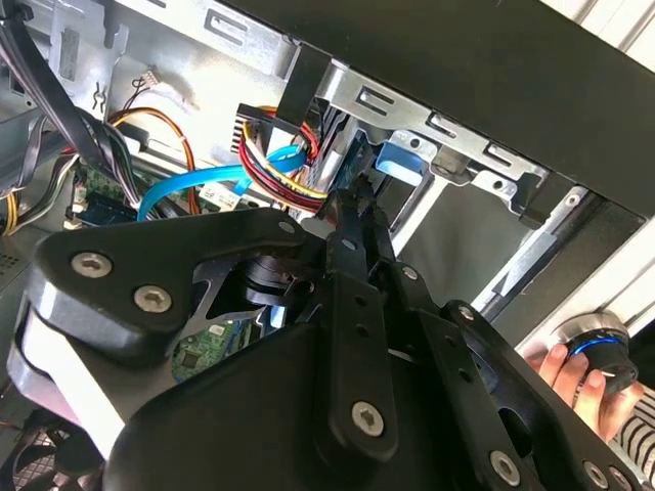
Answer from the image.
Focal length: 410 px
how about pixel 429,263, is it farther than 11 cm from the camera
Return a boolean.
True

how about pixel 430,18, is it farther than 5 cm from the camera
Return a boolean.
True

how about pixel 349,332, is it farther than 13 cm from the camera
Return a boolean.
False

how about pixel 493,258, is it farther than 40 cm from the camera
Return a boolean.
False

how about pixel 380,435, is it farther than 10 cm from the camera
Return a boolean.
False

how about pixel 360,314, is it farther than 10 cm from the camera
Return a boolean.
False

